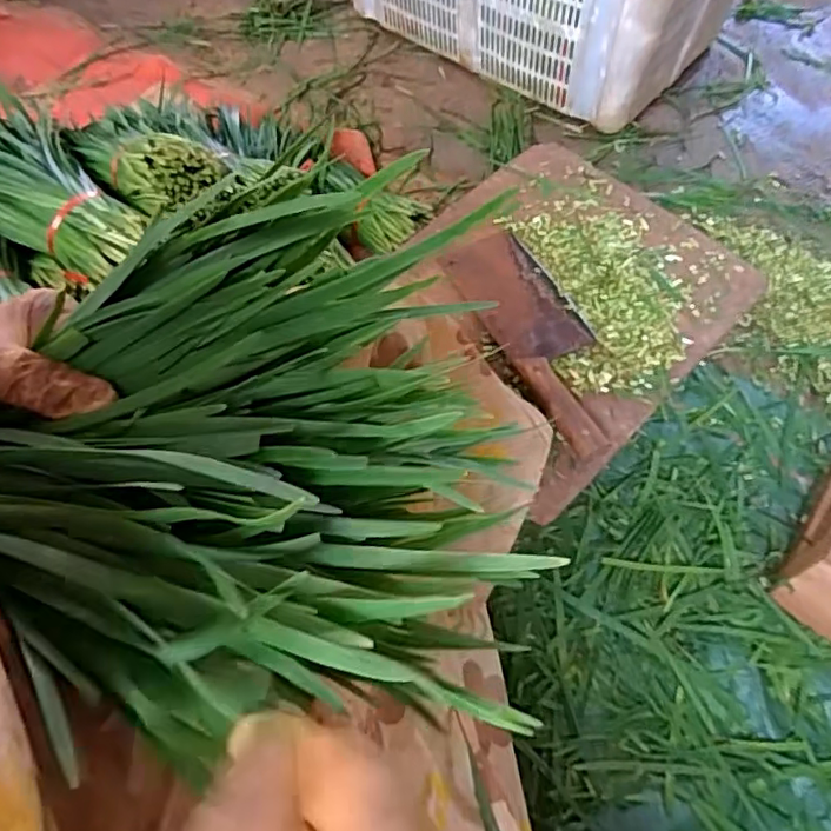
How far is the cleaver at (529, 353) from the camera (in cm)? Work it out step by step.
Endpoints: (459, 246), (602, 446)
True size ≈ 25.8 cm
Apparent size = √((602 - 459)² + (446 - 246)²) = 246 px
Focal length ≈ 690 px
Depth = focal length · true size / apparent size = 690 · 25.8 / 246 = 72.4 cm
